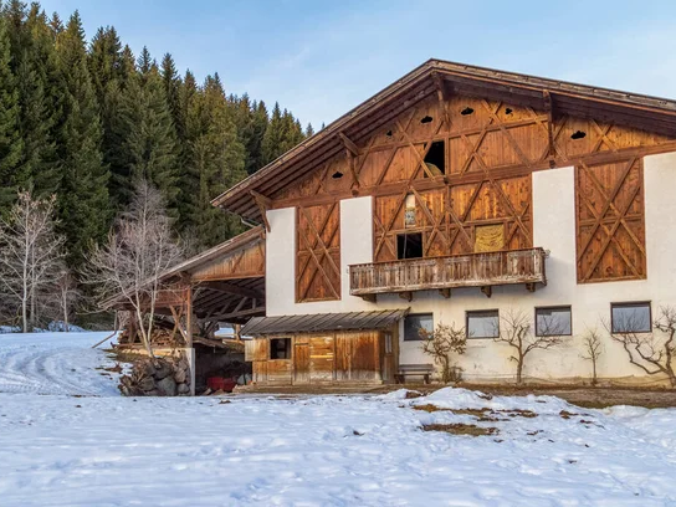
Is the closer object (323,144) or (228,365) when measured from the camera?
(323,144)

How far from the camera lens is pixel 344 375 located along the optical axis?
26030mm

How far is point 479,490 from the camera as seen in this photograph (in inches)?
298

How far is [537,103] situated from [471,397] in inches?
522

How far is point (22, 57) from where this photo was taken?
55.5 m

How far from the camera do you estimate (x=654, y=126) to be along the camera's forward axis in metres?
23.0

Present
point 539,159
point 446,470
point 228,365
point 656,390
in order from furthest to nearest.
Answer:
point 228,365 → point 539,159 → point 656,390 → point 446,470

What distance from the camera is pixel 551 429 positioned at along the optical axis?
12654mm

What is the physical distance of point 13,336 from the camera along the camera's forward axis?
1434 inches

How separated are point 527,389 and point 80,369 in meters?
17.5

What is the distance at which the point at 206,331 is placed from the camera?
3791 cm

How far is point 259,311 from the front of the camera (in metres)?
35.1

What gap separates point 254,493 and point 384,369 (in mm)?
18713

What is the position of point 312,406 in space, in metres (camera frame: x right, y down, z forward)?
(-0.58, 3.49, 15.93)

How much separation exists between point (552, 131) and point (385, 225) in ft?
23.3

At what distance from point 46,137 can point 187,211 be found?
17.2 metres

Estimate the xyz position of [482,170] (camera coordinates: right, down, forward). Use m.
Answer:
(5.32, -3.04, 25.73)

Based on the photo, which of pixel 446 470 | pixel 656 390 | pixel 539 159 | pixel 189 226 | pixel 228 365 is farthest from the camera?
pixel 189 226

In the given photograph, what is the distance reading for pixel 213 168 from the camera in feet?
231

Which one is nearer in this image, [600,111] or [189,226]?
[600,111]

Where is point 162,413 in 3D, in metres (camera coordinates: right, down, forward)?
(-3.68, 3.34, 14.69)

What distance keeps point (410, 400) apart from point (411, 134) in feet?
45.4

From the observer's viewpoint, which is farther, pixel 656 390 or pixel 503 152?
pixel 503 152
